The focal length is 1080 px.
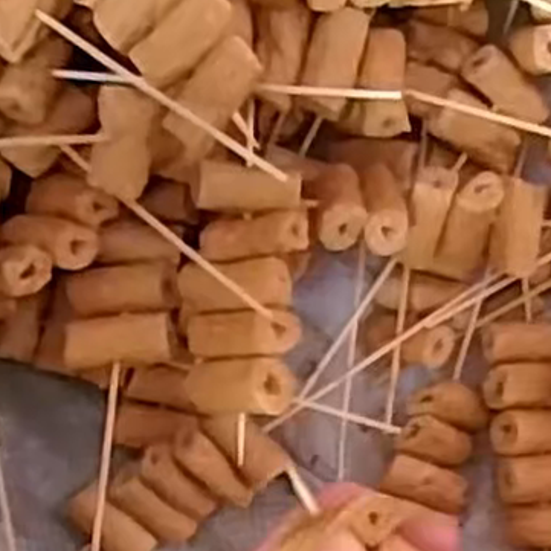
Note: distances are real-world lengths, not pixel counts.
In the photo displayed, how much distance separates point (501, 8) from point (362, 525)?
259 mm

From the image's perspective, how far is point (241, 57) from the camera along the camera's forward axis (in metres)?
0.362

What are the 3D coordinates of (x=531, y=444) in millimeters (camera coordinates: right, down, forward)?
(106, 70, 436)

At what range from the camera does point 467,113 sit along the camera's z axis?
43.4 centimetres

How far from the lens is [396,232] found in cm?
40.7

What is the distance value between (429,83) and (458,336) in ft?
0.346

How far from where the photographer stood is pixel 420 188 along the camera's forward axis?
0.410m

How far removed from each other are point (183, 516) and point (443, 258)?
15.2 centimetres

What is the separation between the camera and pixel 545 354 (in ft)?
1.465

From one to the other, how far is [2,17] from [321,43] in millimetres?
111

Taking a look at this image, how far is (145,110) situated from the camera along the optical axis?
1.226 feet

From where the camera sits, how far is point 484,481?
1.501 ft

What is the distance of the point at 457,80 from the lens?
0.450 metres

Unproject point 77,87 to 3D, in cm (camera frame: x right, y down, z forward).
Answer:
(-7.2, -6.8, 41.7)

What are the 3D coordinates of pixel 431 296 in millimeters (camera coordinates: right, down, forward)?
(66, 9, 455)

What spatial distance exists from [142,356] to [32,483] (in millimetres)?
99

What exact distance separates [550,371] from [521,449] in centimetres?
3.8

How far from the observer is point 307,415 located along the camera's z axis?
0.474m
